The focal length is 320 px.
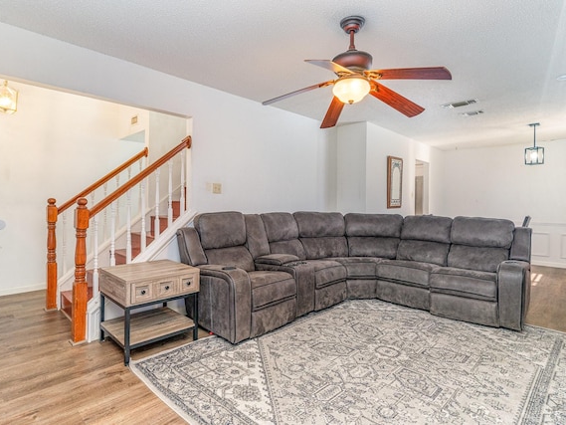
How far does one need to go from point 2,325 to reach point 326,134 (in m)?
4.85

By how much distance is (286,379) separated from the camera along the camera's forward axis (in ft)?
7.02

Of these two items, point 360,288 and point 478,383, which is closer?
point 478,383

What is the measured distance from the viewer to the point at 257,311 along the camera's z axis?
2.79m

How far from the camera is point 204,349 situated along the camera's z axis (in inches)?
102

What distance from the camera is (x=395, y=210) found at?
6.02 metres

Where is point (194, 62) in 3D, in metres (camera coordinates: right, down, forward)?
(-0.84, -1.43, 3.00)

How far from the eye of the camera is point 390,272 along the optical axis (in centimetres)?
385

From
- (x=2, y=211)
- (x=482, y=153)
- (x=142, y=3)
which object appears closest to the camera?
(x=142, y=3)

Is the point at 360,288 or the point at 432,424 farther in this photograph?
the point at 360,288

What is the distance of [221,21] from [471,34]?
188cm

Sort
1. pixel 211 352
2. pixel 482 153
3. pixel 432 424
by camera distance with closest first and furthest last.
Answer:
1. pixel 432 424
2. pixel 211 352
3. pixel 482 153

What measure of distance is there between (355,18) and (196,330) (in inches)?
108

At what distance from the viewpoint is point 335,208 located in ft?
18.3

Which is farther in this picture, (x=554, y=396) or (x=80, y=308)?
(x=80, y=308)

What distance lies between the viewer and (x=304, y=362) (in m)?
2.38

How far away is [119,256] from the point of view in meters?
3.43

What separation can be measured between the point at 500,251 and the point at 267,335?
284 centimetres

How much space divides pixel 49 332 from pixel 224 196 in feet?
7.14

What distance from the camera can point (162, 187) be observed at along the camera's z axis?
478cm

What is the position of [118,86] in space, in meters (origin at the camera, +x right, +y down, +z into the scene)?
(-1.56, -1.20, 2.99)

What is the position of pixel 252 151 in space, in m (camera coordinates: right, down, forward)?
(-0.41, -0.81, 4.23)

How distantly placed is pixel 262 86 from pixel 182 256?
2.08m
